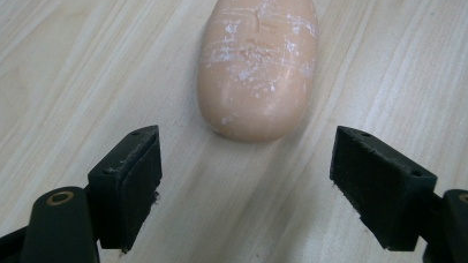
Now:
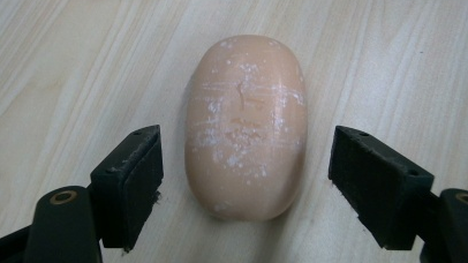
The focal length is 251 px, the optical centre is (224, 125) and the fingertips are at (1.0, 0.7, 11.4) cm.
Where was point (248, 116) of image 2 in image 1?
[262, 38]
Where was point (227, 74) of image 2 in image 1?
[246, 1]
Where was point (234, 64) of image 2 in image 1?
out of view
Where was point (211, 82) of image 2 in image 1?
[230, 8]
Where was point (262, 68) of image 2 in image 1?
out of view
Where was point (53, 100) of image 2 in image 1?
[77, 27]
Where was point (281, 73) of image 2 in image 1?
[297, 5]
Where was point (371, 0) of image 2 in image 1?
out of view
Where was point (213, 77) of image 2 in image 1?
[233, 4]
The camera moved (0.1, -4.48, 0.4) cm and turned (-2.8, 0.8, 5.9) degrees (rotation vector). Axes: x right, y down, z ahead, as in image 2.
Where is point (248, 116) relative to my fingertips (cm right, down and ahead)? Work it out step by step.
Match in image 1: (262, 38)
Lens distortion: small
Corrected for the turn = (262, 38) rotated by (2.8, -0.8, -5.9) degrees = (249, 21)
Shift in y = 21 − 116 = -95 px
Pixels from centre = 21 − 125 = -104 px
Depth = (focal length × move down − pixels from centre × move ahead) / shift = (251 × (-4.48) − (-104) × 0.4) / (-95) = (-1124.48 − (-41.6)) / (-95) = -1082.88 / (-95) = 11.4 cm
Right of the camera = (x − centre x) × depth / focal length = (248 − 224) × 11.4 / 251 = 1.1 cm
Down from the camera = (y − centre y) × depth / focal length = (116 − 125) × 11.4 / 251 = -0.4 cm
Offset = (right, down, depth) − fingertips = (1.1, -0.4, 11.4) − (1.0, 0.7, 11.4) = (0.1, -1.1, 0.0) cm
Is that point where the fingertips would close? maybe
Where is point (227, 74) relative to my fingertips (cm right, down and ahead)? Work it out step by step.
Match in image 1: (246, 1)
Lens distortion: small
Corrected for the turn = (246, 1) rotated by (2.8, -0.8, -5.9) degrees = (229, -16)
Shift in y = -16 − 74 = -90 px
Pixels from centre = -16 − 125 = -141 px
Depth = (focal length × move down − pixels from centre × move ahead) / shift = (251 × (-4.48) − (-141) × 0.4) / (-90) = (-1124.48 − (-56.4)) / (-90) = -1068.08 / (-90) = 11.9 cm
Right of the camera = (x − centre x) × depth / focal length = (227 − 224) × 11.9 / 251 = 0.1 cm
Down from the camera = (y − centre y) × depth / focal length = (74 − 125) × 11.9 / 251 = -2.4 cm
Offset = (right, down, depth) − fingertips = (0.1, -2.4, 11.9) − (1.0, 0.7, 11.4) = (-0.9, -3.1, 0.5) cm
Is that point where the fingertips would close? no
